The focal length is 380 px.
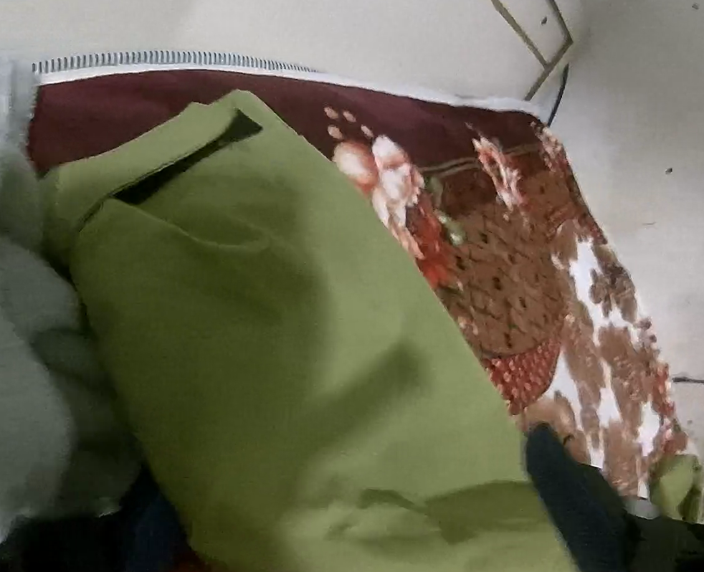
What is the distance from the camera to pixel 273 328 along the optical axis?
13.6 centimetres

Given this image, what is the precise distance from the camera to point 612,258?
0.648 metres

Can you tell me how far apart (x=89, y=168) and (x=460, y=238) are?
0.932ft

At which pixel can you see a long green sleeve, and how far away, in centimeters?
(275, 318), 13.8 centimeters

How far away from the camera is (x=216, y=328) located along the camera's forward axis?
12.1 cm

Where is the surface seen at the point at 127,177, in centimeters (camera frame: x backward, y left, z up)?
(-11.8, 8.1, 4.1)

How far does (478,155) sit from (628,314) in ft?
1.530

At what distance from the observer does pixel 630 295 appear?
2.098 feet

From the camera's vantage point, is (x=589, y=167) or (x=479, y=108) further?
(x=589, y=167)

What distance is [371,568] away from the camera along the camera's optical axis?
11.2 cm

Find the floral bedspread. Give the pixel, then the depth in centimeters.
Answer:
[524, 286], 38.5 centimeters

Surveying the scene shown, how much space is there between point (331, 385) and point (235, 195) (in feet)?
0.280

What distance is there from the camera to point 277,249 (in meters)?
0.150

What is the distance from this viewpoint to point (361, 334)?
16.5cm

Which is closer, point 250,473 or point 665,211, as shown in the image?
point 250,473

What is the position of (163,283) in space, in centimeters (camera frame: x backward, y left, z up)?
(-11.2, 6.0, 0.2)

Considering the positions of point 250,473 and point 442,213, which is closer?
point 250,473

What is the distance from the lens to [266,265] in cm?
14.3
